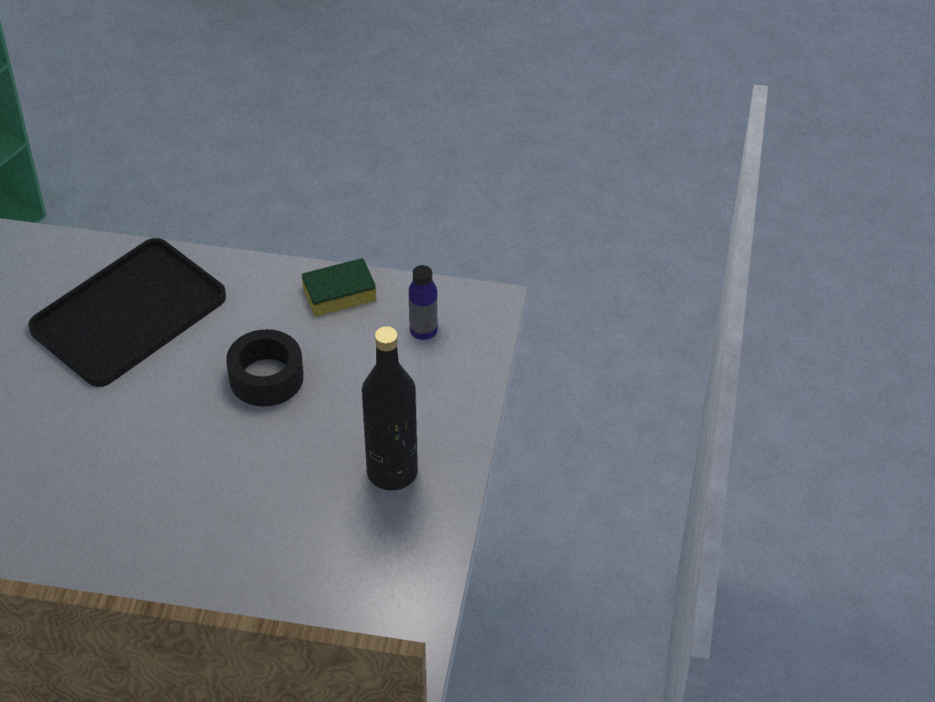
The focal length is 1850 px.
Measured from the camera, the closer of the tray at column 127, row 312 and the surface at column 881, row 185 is the tray at column 127, row 312.
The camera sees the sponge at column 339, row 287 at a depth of 2.93 m.
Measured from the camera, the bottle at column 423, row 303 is 2.85 m away.
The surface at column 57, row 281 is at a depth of 2.99 m.
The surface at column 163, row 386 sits 2.84 m from the camera.
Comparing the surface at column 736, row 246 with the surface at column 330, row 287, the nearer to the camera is the surface at column 736, row 246.
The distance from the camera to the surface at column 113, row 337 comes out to 2.91 m.
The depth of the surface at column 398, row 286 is 2.98 m.
